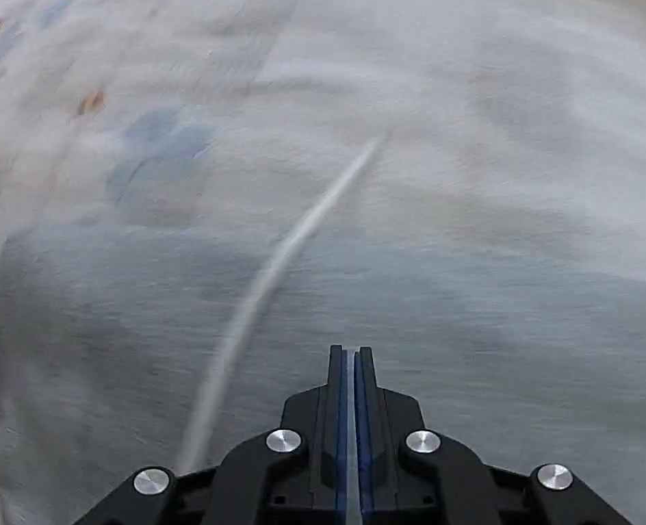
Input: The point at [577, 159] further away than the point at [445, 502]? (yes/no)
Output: yes
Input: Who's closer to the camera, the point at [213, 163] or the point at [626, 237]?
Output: the point at [626, 237]
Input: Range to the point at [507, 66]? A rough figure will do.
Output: 0.24 meters
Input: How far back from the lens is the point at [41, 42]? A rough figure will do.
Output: 0.36 meters
